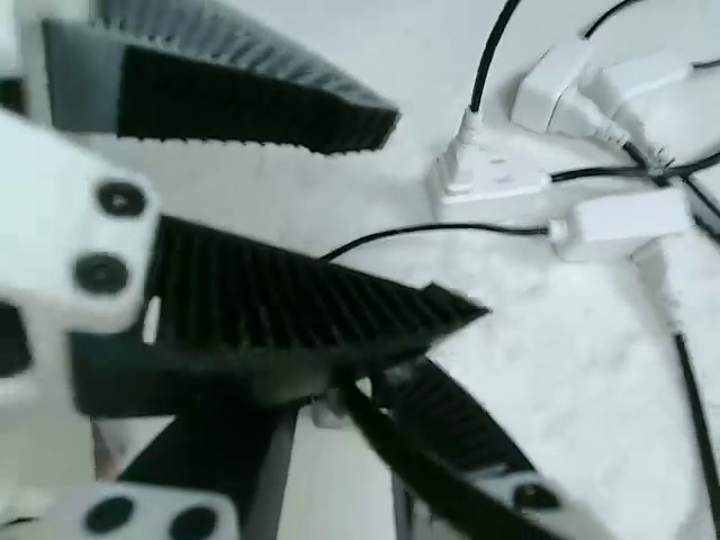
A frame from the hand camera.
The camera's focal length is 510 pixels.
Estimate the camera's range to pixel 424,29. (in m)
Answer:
0.327 metres, roughly.
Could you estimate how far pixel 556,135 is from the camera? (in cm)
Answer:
Close to 27.4 centimetres.
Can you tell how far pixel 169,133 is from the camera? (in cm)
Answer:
Roughly 9.9 centimetres from the viewpoint.
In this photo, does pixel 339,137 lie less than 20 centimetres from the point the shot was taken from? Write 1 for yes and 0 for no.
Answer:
1
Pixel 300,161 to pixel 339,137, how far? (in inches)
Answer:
It comes to 6.8 inches.
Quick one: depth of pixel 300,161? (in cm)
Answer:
Its depth is about 27.9 centimetres.
